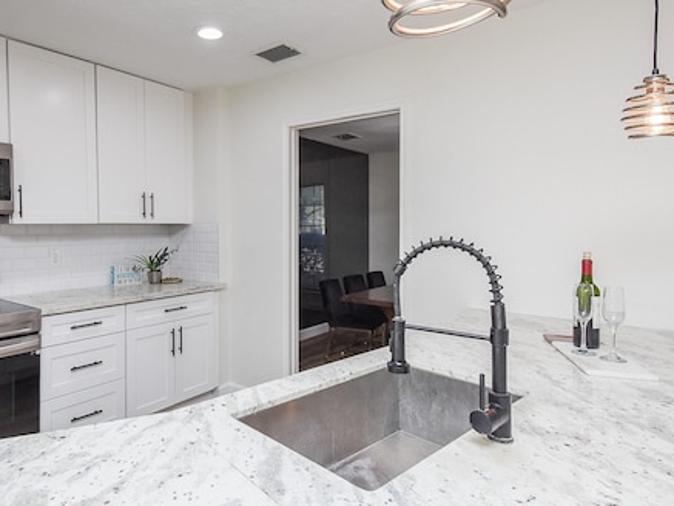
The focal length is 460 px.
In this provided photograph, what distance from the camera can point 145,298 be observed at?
2.79m

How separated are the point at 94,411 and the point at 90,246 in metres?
1.18

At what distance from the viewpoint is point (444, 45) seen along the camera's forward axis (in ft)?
8.43

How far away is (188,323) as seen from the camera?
3.15 meters

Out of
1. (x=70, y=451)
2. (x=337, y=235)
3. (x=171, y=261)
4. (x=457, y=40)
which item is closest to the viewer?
(x=70, y=451)

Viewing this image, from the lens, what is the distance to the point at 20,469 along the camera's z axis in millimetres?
780

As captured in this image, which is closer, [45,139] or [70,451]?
[70,451]

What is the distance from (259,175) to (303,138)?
1949 millimetres

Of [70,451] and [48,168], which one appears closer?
[70,451]

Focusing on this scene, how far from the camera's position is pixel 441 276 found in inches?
103

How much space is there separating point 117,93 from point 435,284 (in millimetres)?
2391

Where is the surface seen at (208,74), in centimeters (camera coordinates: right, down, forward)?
(-89, -123, 307)

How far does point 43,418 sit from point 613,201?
3.00 m

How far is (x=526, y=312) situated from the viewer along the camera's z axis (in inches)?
94.5

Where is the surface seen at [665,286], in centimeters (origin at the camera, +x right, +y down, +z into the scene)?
(137, 14, 213)

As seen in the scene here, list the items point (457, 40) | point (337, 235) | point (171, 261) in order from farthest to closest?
point (337, 235) → point (171, 261) → point (457, 40)

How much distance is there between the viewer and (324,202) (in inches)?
218

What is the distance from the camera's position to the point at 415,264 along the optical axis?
107 inches

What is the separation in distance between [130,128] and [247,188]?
917 mm

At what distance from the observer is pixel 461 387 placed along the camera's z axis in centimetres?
138

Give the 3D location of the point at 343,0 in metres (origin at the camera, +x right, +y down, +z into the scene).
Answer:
(0.02, -1.19, 2.16)

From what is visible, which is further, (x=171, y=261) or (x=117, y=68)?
(x=171, y=261)

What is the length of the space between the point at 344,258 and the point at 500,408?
494 centimetres
